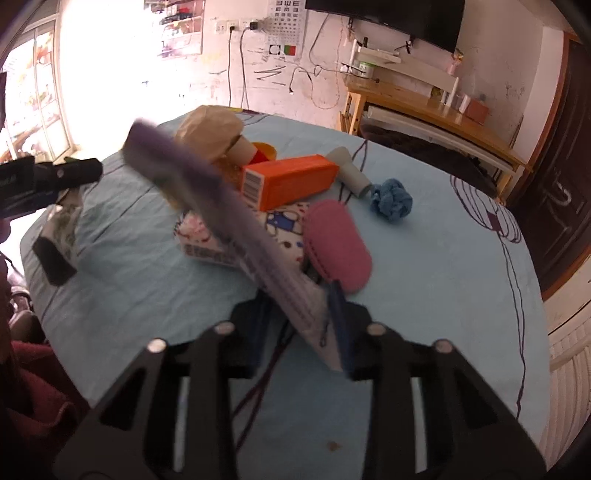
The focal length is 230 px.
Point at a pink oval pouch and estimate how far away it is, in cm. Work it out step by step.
Pixel: (335, 249)
Edge pixels: (313, 204), (356, 291)
Span in the image = √((356 - 313)² + (291 - 204)²) = 97 px
Physical span ≈ 6.0 cm
Depth = focal length × physical span / span in the image = 230 × 6.0 / 97 = 14.2 cm
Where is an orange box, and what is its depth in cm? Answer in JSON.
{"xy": [269, 184], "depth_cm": 14.2}
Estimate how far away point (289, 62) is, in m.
1.163
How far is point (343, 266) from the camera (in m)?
0.132
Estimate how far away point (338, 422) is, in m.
0.079
